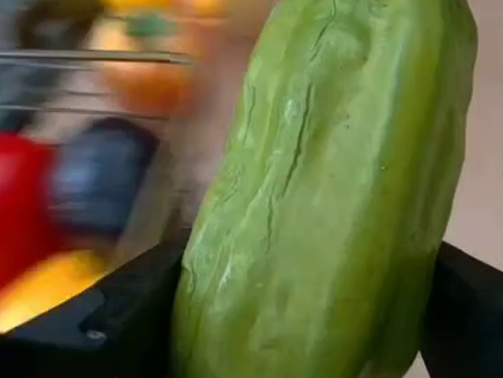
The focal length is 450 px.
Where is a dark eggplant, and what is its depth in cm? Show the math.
Location: (102, 159)
Edges: (73, 233), (121, 119)
Apparent size = sqrt((121 - 73)^2 + (233 - 119)^2) = 124 px
Real size ≈ 5.5 cm
Depth = focal length * real size / apparent size = 450 * 5.5 / 124 = 20.0 cm
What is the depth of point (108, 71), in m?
0.30
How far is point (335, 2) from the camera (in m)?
0.09
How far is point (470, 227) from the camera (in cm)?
24.9
